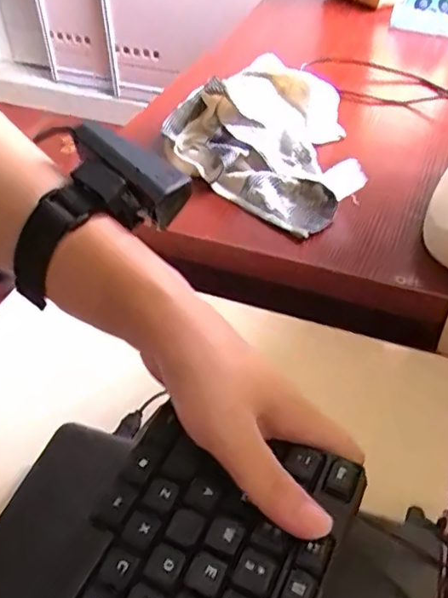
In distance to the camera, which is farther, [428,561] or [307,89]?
[307,89]

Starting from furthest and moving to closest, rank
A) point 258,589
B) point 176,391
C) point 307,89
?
point 307,89
point 176,391
point 258,589

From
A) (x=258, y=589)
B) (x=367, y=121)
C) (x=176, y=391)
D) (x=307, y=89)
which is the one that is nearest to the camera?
(x=258, y=589)

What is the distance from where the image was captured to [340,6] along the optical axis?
938mm

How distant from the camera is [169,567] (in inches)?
9.52

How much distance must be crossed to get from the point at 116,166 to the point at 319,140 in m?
0.35

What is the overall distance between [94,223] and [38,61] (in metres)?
1.97

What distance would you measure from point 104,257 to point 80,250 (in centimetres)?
1.5

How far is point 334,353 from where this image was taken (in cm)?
46.6

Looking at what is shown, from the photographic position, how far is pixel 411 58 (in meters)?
0.84

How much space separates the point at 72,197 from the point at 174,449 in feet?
0.48

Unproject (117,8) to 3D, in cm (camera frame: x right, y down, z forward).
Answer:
(-32.1, -87.7, 168.8)

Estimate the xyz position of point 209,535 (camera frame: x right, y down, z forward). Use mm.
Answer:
(-7, 109, 249)

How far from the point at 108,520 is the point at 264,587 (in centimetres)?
8.3

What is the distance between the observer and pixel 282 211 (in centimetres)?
50.3

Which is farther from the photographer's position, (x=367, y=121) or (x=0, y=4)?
(x=0, y=4)

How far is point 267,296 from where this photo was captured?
1.713 feet

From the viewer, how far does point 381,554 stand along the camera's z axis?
0.28 metres

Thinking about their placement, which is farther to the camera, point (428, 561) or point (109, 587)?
point (428, 561)

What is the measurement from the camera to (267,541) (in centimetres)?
24.5

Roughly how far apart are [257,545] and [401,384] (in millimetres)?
251

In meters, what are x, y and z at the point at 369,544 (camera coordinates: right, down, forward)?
(0.076, 0.129, 0.285)

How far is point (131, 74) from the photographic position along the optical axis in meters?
1.80
